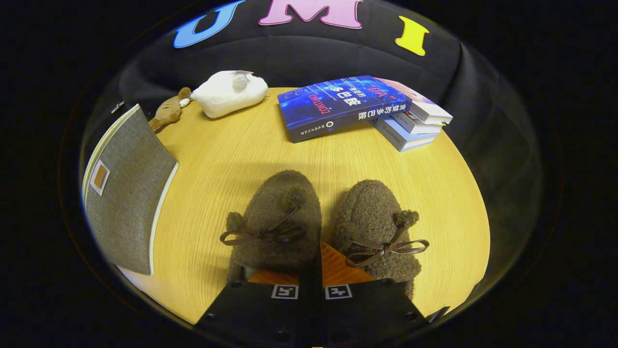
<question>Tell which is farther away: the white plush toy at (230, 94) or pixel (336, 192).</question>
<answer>The white plush toy at (230, 94).</answer>
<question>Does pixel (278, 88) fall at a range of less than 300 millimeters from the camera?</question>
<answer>No.</answer>
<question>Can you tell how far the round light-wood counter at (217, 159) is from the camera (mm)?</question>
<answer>250 millimeters.</answer>
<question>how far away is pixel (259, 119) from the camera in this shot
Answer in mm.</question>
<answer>328 millimeters.</answer>
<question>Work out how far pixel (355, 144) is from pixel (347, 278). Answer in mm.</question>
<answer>263 millimeters.</answer>
